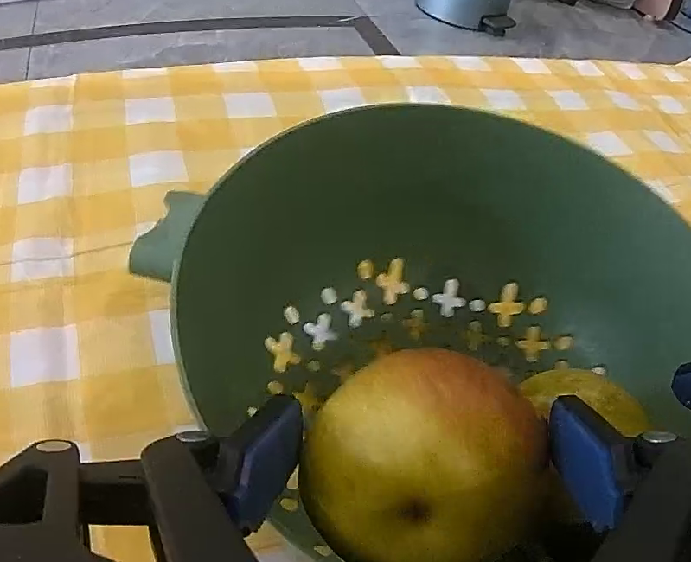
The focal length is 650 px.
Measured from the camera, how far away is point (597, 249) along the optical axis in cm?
26.1

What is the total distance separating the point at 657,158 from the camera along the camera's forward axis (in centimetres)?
43.2

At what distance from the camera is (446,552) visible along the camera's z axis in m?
0.122

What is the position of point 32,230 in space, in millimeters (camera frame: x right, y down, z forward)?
(-153, -23, 288)

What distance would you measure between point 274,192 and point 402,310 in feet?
0.279

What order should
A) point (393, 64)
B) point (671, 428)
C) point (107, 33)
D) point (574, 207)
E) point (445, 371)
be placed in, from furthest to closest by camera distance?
1. point (107, 33)
2. point (393, 64)
3. point (574, 207)
4. point (671, 428)
5. point (445, 371)

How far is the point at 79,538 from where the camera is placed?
0.072 metres

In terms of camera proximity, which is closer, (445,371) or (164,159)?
(445,371)

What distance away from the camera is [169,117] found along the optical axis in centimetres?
36.6

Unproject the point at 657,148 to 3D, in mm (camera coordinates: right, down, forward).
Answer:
(236, -101, 443)

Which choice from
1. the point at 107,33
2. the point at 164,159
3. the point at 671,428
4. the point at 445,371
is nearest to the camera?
the point at 445,371

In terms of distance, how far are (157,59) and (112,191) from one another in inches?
39.52

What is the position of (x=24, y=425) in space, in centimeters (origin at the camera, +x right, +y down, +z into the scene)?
(-12.4, 5.5, 22.1)

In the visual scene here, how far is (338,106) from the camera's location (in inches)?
15.82

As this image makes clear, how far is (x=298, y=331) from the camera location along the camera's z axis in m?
0.255

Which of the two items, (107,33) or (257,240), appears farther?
(107,33)

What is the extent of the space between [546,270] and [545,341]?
32mm

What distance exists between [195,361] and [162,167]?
0.195 m

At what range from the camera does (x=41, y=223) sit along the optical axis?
0.292 metres

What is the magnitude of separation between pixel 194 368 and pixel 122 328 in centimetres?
11.2

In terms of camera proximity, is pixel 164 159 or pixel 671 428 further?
pixel 164 159

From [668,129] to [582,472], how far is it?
0.456 meters

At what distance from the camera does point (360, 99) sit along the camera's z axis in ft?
1.356
